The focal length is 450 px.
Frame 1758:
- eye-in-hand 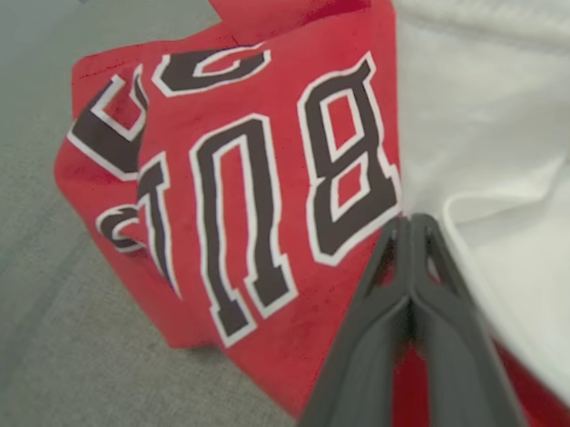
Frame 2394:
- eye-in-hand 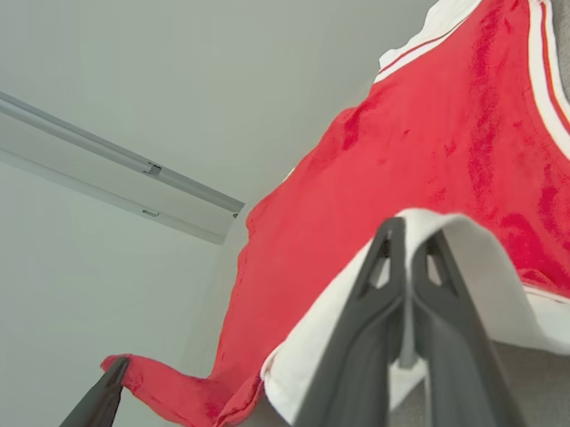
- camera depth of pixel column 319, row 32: 77.1 cm
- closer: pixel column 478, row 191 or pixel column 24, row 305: Pixel column 478, row 191
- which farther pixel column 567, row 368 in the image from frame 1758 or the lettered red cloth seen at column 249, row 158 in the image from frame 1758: The lettered red cloth seen at column 249, row 158 in the image from frame 1758
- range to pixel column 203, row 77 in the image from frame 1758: 15.0 cm
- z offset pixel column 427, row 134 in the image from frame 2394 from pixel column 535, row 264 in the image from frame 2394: 11.5 cm
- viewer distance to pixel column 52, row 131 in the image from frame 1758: 34.2 cm
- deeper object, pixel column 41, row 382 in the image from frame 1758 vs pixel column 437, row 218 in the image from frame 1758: Pixel column 41, row 382 in the image from frame 1758
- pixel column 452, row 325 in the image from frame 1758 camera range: 6.7 cm
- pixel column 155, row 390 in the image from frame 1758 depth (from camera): 17.5 cm
